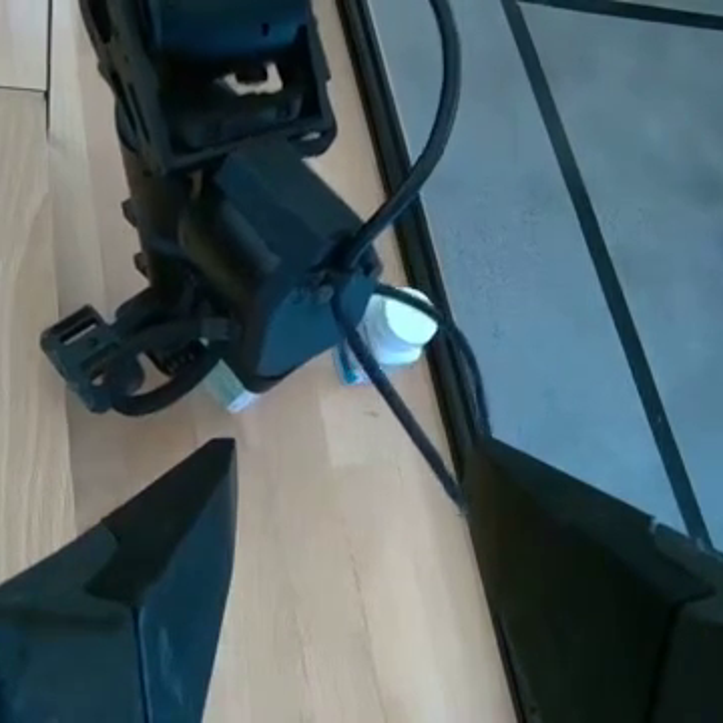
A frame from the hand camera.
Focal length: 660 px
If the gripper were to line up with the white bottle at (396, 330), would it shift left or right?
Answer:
right
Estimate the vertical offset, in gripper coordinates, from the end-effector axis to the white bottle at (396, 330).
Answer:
76mm down
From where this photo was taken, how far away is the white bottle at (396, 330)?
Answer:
around 420mm
